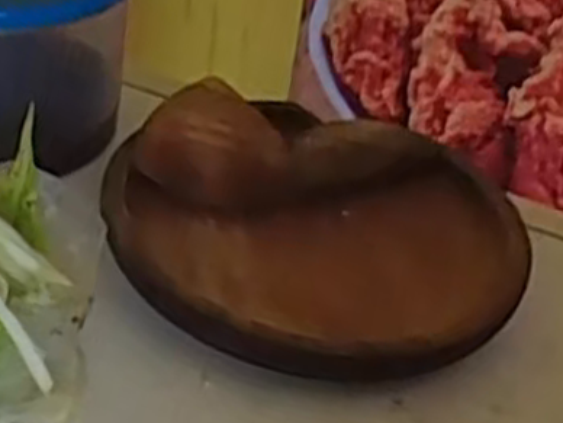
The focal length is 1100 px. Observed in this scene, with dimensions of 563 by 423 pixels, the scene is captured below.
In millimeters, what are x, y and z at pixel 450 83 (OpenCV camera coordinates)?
(241, -183, 1618)

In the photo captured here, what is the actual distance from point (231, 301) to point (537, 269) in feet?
0.539

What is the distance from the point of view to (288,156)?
0.508m

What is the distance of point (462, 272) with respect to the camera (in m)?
0.497

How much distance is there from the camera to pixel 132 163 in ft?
1.672

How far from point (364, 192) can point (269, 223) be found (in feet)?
0.156

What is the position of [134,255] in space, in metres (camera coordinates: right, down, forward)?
(-0.063, 0.019, 0.465)

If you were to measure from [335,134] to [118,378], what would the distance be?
0.537 ft

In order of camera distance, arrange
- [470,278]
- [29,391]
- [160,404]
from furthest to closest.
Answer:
[470,278] > [160,404] > [29,391]

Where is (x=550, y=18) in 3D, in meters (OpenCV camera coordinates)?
(0.358, -0.257, 1.519)

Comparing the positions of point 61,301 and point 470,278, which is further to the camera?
point 470,278

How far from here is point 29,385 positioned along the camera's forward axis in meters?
0.381

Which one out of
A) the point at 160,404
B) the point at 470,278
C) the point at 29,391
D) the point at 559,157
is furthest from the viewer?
the point at 559,157

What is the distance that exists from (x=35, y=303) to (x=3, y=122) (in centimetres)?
18.0

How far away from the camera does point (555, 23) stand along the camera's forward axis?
152.4 cm

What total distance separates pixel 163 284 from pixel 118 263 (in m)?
0.027

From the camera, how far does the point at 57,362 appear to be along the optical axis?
0.391 m

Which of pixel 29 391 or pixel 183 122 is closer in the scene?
pixel 29 391

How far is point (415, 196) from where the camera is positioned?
20.76 inches

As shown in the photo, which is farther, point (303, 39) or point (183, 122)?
point (303, 39)

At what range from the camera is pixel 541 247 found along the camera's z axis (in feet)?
1.844

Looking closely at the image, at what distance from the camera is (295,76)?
1695mm

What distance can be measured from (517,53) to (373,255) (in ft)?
3.667
